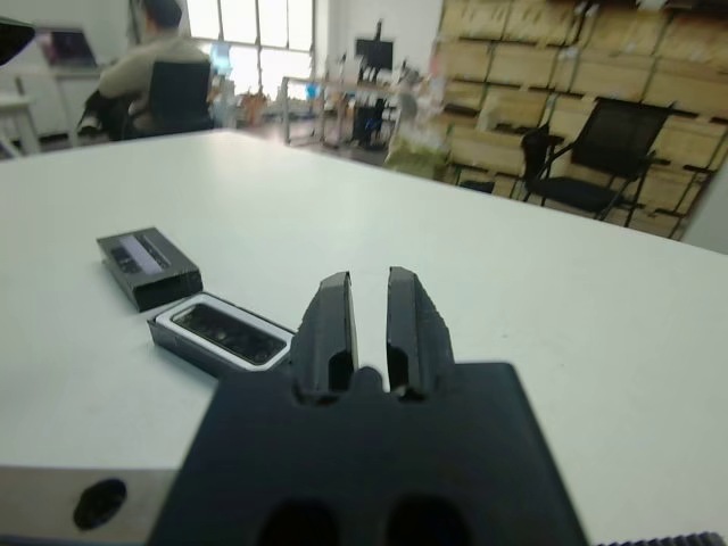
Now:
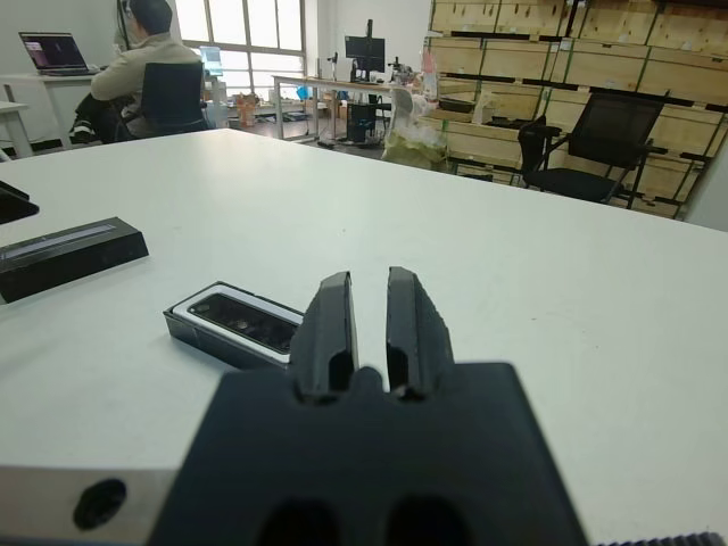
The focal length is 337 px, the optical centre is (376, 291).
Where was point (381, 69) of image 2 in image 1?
[388, 72]
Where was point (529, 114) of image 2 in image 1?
[533, 121]
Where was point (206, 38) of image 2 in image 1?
[216, 35]
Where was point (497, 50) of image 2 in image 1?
[504, 56]
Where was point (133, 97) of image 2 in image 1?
[141, 94]
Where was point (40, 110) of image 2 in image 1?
[49, 104]
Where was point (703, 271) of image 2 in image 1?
[682, 292]
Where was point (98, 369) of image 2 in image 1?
[84, 373]
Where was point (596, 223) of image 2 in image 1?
[582, 239]
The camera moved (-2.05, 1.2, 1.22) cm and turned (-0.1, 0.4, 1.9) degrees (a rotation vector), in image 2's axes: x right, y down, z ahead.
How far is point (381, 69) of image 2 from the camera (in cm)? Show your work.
Same point in image 1: (388, 72)
Lens distortion: small
Corrected for the turn = (388, 72) rotated by (0.1, -0.4, -1.9) degrees = (378, 71)
Disparity in x = 378 - 381 = -3 px, too small to triangulate
Depth by eye ~ 353.7 cm
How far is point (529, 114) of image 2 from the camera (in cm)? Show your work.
Same point in image 1: (533, 121)
Lens distortion: small
Corrected for the turn = (533, 121) rotated by (0.1, -0.4, -1.9) degrees = (525, 116)
Disparity in x = 525 - 529 = -4 px, too small to triangulate
Depth by eye ~ 243.6 cm
